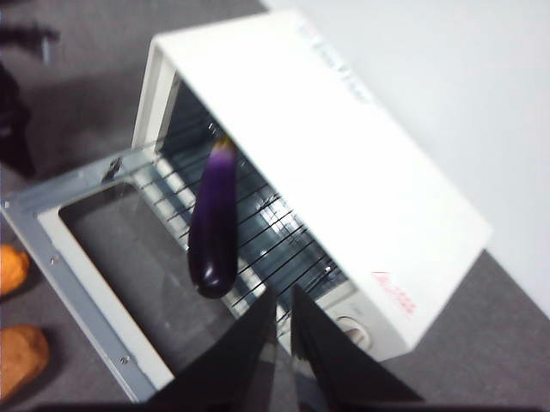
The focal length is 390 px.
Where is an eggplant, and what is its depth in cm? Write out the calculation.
Position in the image: (212, 229)
Endpoints: (192, 216), (236, 216)
Size in pixels = 236 − 192 = 44 px
Actual size ≈ 4.5 cm
Depth = focal length × actual size / size in pixels = 390 × 4.5 / 44 = 39.9 cm
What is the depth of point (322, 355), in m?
0.078
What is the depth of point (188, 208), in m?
0.482
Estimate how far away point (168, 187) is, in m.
0.487
